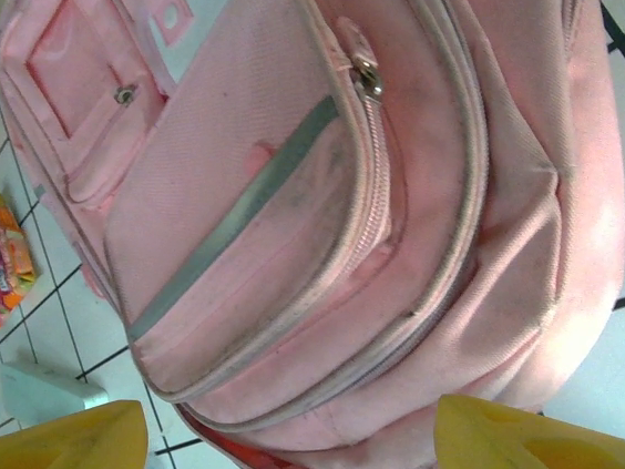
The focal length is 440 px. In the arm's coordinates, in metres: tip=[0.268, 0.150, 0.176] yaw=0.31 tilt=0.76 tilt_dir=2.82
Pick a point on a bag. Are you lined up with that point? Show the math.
Bag: at (372, 251)
Going straight down, the gripper lands at: (417, 349)
Gap right in the picture ≈ -0.011 m
Gap up in the picture ≈ 0.034 m
Picture right, in the arm's axes = (cos(yaw), sin(yaw)) = (cos(0.31), sin(0.31)) = (0.952, 0.305)
Picture up, in the arm's axes = (-sin(yaw), cos(yaw)) = (-0.305, 0.952)
Move = gap right · picture right + gap up · picture up = -0.011 · (0.952, 0.305) + 0.034 · (-0.305, 0.952) = (-0.021, 0.029) m
Target = tip + move = (0.268, 0.150) + (-0.021, 0.029) = (0.247, 0.179) m
Distance to move = √((-0.021)² + 0.029²) = 0.036 m
Lined up (within 0.02 m)? 0.036 ≥ 0.02, so no
